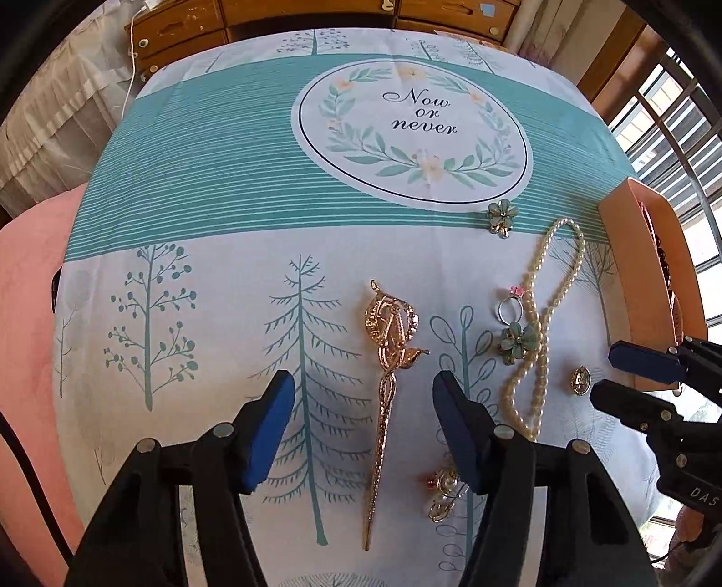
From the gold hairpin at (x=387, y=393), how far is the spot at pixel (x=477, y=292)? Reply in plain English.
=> A string stretched from the gold hairpin at (x=387, y=393) to the spot at pixel (x=477, y=292) would measure 7.5 centimetres.
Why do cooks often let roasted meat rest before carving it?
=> Resting helps the meat keep more of its juices when it is cut.
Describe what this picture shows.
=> Dark gripper jaws reach over a table covered with a printed cloth, where a gold hairpin, a pearl-like necklace and other small pieces of jewelry are laid out near an open box.
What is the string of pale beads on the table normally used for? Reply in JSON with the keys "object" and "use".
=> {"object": "bead necklace", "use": "worn around the neck as jewelry"}
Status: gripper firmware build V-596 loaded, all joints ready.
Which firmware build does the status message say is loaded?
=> The loaded firmware build is V-596.
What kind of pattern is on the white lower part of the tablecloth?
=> It is printed with teal drawings of trees and leafy branches.
